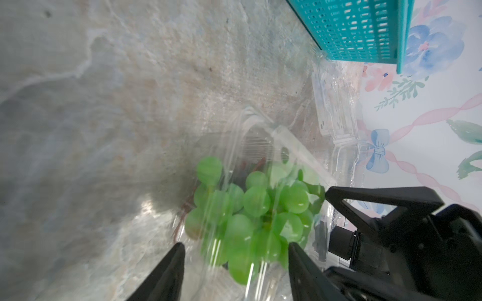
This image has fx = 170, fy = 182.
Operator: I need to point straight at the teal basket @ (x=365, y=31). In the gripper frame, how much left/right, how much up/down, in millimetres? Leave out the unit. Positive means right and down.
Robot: 155, -120
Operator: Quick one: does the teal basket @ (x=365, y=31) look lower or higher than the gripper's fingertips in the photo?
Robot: higher
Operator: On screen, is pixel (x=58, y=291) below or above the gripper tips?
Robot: below
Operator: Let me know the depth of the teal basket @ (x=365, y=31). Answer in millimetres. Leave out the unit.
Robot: 204
